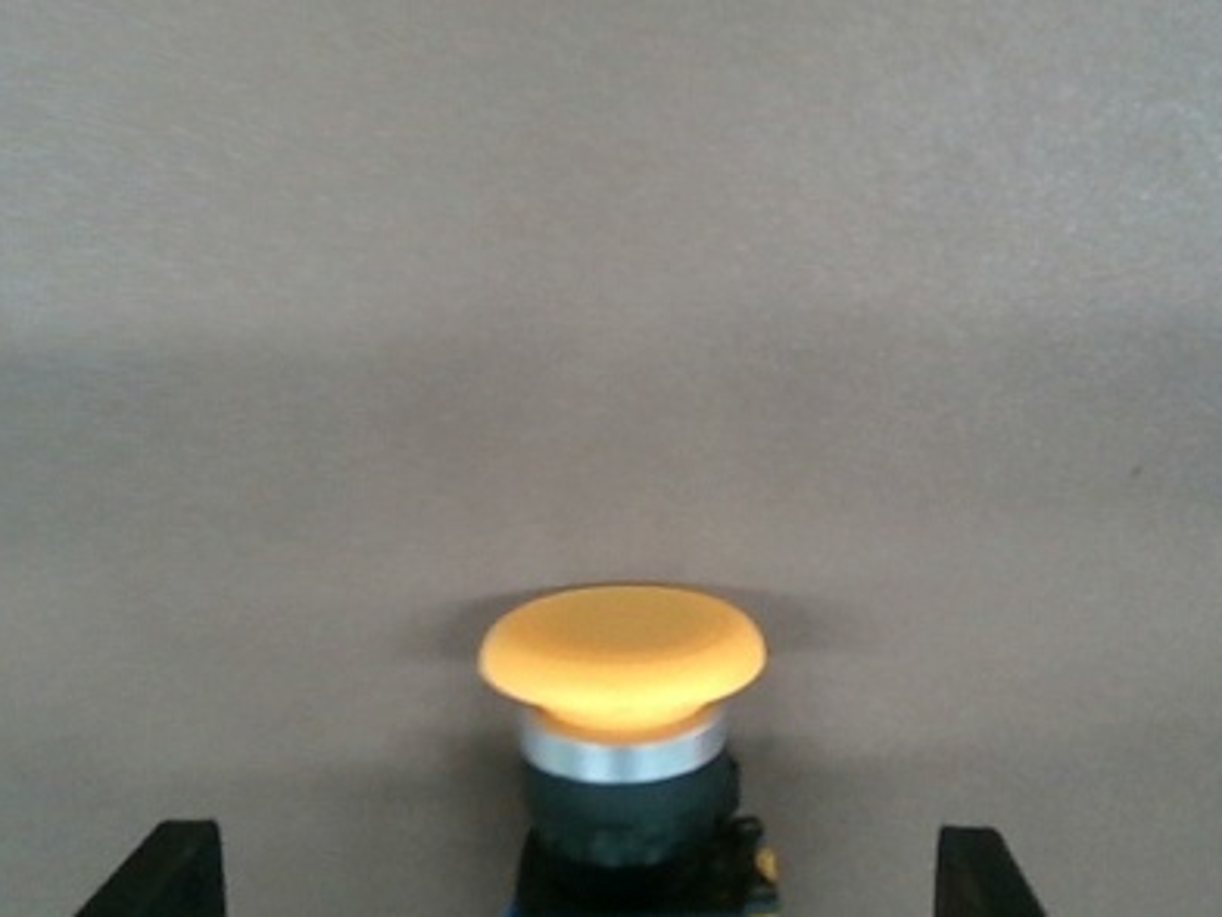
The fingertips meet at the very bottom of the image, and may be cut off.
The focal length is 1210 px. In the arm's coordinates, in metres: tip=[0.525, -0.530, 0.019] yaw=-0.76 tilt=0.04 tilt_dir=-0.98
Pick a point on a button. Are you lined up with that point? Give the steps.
Button: pixel (621, 837)
Going straight down, the gripper lands at: (579, 894)
Gap right in the picture: about 0.006 m
Gap up in the picture: about 0.008 m
Picture right, in the arm's axes = (cos(yaw), sin(yaw)) = (cos(-0.76), sin(-0.76)) = (0.725, -0.689)
Picture up, in the arm's axes = (-sin(yaw), cos(yaw)) = (0.689, 0.725)
Move = gap right * picture right + gap up * picture up = 0.006 * (0.725, -0.689) + 0.008 * (0.689, 0.725) = (0.010, 0.002) m
Target = tip + move = (0.525, -0.530) + (0.010, 0.002) = (0.535, -0.528) m
Distance to move = sqrt(0.010^2 + 0.002^2) = 0.010 m
Lined up (within 0.02 m)? 0.010 < 0.02, so yes
